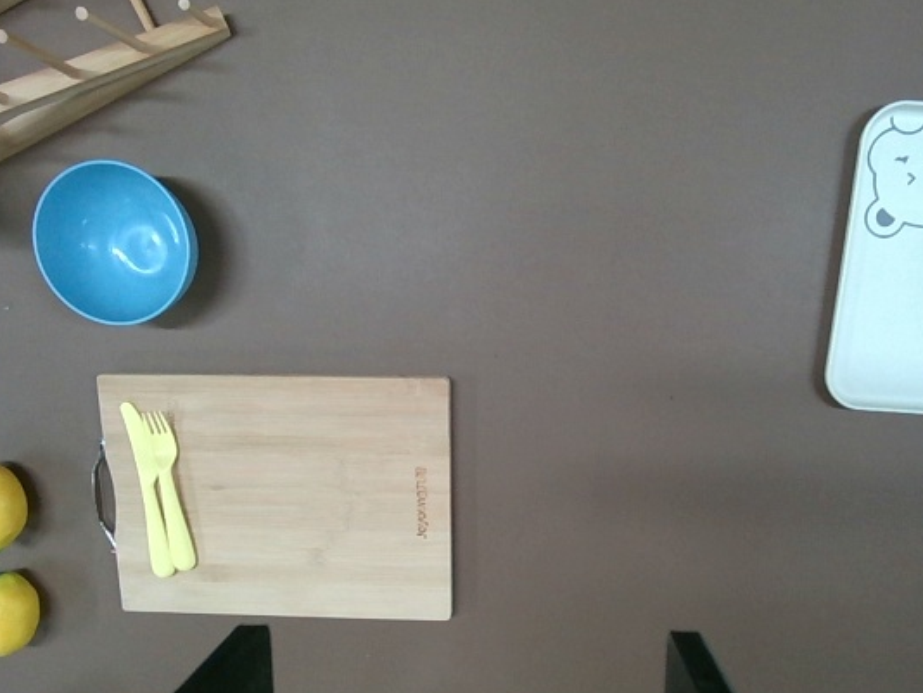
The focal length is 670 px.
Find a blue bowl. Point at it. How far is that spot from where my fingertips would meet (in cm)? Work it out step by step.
Where the fingertips would meet: pixel (469, 668), depth ≈ 16.4 cm
Blue bowl: pixel (116, 251), depth ≈ 58.9 cm
Ahead = object depth − fingertip depth = 58.9 − 16.4 = 42.5 cm
Right of the fingertips ≈ -34.0 cm
Down from the fingertips ≈ -20.7 cm
Total distance = √(ahead² + right² + down²) = √(42.5² + (-34.0)² + (-20.7)²) = 58.2 cm
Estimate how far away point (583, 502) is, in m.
0.64
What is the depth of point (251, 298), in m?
0.61
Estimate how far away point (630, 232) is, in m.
0.59
